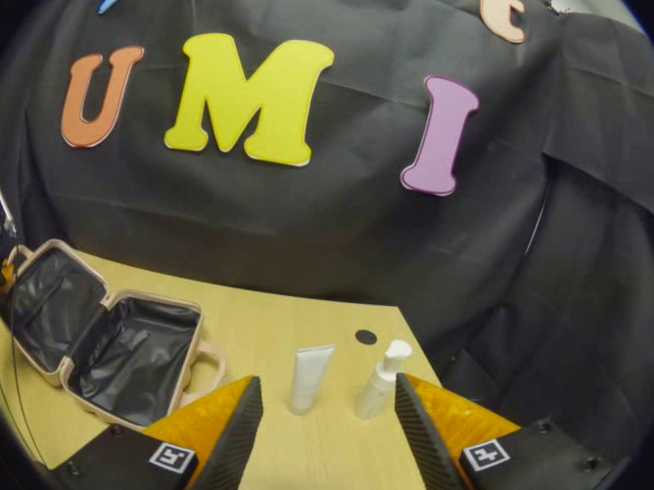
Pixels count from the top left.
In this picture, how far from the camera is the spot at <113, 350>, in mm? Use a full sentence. The camera sees the spot at <113, 350> at a depth of 455 mm.
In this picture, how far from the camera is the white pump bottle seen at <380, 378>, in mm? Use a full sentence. The camera sees the white pump bottle seen at <380, 378> at a depth of 451 mm.
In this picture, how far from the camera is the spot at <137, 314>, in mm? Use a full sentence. The camera sees the spot at <137, 314> at a depth of 559 mm.
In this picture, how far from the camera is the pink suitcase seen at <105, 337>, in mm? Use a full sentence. The camera sees the pink suitcase seen at <105, 337> at a depth of 466 mm.
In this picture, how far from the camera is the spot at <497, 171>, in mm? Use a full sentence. The camera sees the spot at <497, 171> at a depth of 806 mm.
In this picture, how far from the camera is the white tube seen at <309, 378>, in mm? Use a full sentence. The camera sees the white tube seen at <309, 378> at a depth of 420 mm.
